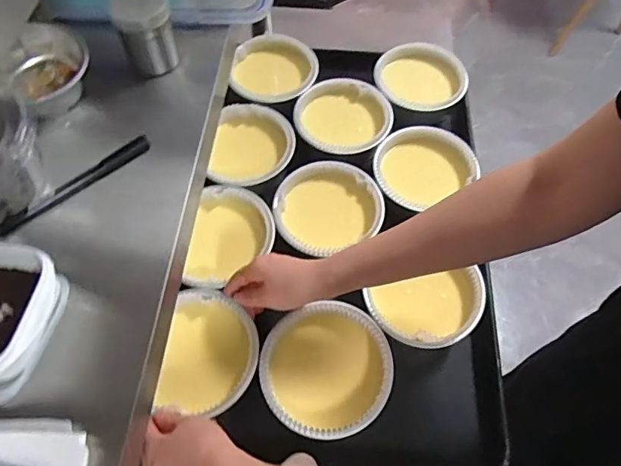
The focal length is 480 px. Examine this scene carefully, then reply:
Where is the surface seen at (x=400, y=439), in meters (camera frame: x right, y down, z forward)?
(0.095, 0.217, 0.520)

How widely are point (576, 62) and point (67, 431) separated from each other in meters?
2.032

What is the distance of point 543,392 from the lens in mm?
579

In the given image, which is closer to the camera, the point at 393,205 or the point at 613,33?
the point at 393,205

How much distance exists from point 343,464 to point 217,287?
0.227 m

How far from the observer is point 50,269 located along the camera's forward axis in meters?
0.345

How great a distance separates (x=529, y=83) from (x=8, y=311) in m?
1.841

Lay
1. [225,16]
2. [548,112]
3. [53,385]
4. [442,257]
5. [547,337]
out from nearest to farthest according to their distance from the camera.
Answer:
[53,385]
[442,257]
[225,16]
[547,337]
[548,112]

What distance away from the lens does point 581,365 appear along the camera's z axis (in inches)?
21.31

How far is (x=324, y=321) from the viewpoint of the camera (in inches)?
21.66

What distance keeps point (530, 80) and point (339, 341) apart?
160.1 centimetres

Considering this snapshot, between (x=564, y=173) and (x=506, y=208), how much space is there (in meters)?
0.053

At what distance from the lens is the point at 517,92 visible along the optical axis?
1737 mm

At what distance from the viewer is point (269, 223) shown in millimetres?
595

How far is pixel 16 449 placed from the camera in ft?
1.047

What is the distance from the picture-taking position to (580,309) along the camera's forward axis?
1291 mm

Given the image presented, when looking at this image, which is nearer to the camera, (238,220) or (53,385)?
(53,385)

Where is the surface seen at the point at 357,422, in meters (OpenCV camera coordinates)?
(0.048, 0.188, 0.492)

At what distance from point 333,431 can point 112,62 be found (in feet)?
1.498

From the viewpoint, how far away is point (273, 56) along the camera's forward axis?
0.739 m

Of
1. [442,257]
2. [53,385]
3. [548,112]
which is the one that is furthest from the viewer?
[548,112]

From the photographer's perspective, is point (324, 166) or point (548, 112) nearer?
point (324, 166)

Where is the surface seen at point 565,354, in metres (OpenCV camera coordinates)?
(0.310, 0.147, 0.585)
